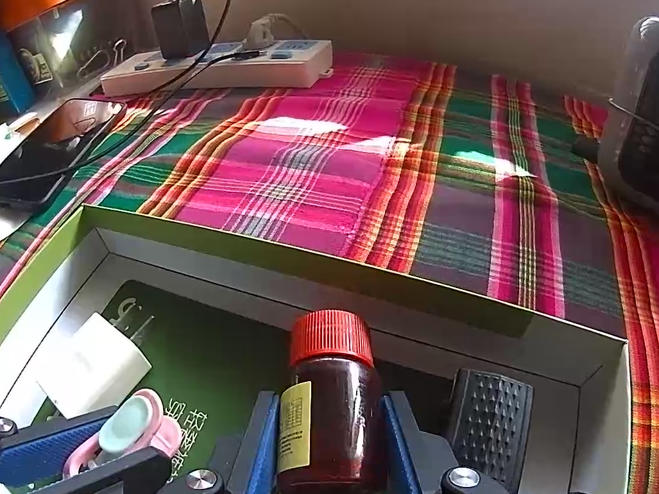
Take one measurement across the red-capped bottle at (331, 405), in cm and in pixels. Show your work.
Physical size ~ 2.8 cm
Edge pixels: (281, 403), (380, 407)
Size in pixels = sqrt((380 - 281)**2 + (407 - 403)**2) = 99 px
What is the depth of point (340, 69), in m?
0.329
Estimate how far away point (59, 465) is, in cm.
10.4
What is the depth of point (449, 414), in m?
0.110
